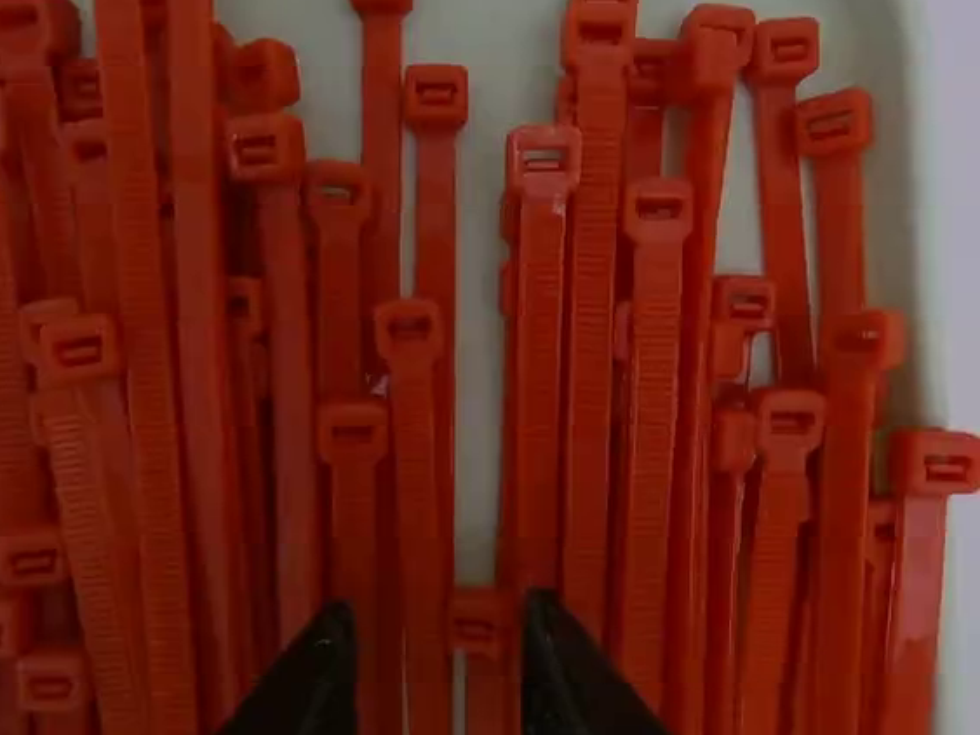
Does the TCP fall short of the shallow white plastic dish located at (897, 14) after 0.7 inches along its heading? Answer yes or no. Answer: yes
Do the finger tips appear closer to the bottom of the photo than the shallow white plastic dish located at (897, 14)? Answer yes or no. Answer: yes
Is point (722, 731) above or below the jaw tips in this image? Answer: below
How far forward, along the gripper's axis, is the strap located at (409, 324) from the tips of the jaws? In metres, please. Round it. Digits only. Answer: 0.02
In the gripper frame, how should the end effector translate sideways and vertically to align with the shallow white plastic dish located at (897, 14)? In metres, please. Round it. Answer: 0.07 to the right; 0.08 up
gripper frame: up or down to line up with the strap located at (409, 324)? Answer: up
